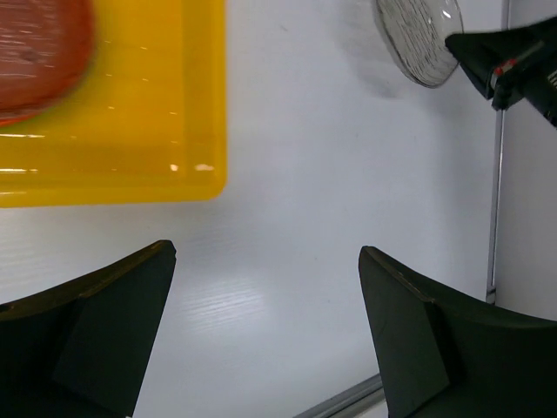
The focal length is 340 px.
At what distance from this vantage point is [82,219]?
0.271 m

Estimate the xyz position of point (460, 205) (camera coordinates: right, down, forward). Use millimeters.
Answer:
(307, -12, 573)

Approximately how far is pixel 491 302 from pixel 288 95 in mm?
630

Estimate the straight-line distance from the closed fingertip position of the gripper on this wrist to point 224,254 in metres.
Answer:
0.201

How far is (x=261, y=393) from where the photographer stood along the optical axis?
386 mm

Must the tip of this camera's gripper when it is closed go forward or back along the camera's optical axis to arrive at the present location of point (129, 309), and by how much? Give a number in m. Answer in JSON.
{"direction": "back", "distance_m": 0.042}

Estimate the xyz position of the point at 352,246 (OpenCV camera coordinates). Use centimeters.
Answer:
(9.5, 4.3, 44.1)

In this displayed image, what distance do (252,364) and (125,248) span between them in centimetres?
19.0

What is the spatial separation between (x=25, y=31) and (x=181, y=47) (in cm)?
12.0

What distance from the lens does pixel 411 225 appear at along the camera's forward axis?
504 millimetres

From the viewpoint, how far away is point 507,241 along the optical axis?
0.698 meters

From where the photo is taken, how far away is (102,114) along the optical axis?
0.881ft

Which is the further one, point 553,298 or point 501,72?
point 553,298

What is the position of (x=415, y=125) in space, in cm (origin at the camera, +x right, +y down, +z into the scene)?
(19.6, -12.3, 48.7)

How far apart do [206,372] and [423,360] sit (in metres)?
0.311

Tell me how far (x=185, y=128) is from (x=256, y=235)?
0.421 feet

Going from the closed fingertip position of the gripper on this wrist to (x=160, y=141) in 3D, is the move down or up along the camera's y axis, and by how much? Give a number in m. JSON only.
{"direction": "up", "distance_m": 0.078}

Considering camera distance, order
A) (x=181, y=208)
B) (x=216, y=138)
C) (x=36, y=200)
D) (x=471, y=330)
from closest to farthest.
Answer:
(x=471, y=330) → (x=36, y=200) → (x=216, y=138) → (x=181, y=208)

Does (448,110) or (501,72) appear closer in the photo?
(501,72)

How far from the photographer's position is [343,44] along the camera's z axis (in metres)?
0.398

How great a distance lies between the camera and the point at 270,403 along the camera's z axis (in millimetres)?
394

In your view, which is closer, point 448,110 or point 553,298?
point 448,110

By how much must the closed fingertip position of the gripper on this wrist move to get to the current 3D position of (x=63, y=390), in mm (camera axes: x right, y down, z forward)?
(-42, 23, -73)

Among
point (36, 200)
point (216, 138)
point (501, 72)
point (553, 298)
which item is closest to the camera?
point (36, 200)

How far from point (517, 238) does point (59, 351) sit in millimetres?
807

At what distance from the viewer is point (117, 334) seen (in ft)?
0.327

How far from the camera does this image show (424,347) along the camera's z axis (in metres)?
0.083
